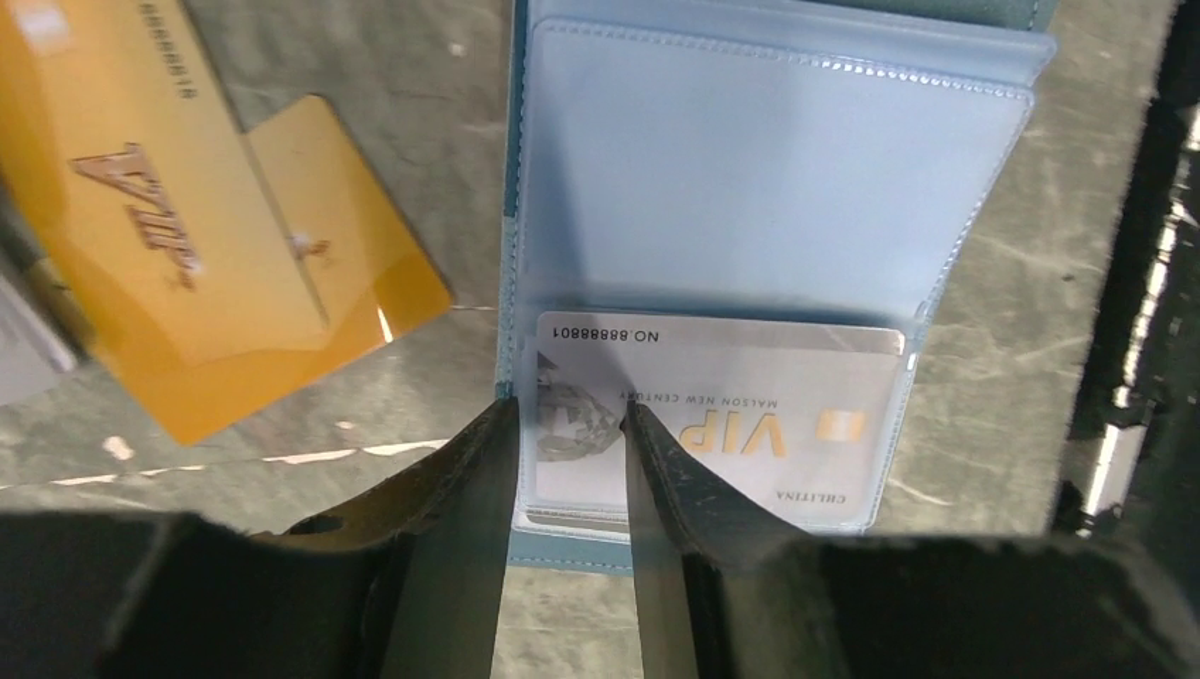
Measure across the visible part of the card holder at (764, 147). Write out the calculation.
Physical span ≈ 9.9 cm
Edges: (505, 250), (938, 296)
Span in the image = √((938 - 505)² + (296 - 250)²) = 435 px
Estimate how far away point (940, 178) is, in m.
0.12
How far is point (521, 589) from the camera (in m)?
0.18
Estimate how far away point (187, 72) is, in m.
0.12
